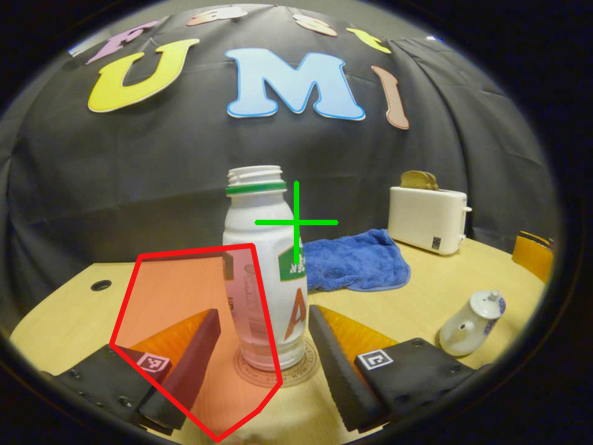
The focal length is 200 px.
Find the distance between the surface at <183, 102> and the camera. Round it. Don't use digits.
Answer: Thirty-one centimetres.
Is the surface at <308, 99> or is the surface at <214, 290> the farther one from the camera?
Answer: The surface at <308, 99>.
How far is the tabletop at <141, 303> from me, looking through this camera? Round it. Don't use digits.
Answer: Twenty-three centimetres.
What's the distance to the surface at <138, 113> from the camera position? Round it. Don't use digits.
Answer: Twenty-eight centimetres.
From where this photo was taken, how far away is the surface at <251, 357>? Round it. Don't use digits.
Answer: Thirteen centimetres.
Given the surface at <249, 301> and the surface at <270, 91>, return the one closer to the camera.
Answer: The surface at <249, 301>.
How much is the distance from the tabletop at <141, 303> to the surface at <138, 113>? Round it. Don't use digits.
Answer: Forty-six centimetres.
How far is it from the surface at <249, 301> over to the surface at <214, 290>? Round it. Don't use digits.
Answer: Twenty-four centimetres.
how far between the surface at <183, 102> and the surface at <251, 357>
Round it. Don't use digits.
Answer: Fifty-two centimetres.
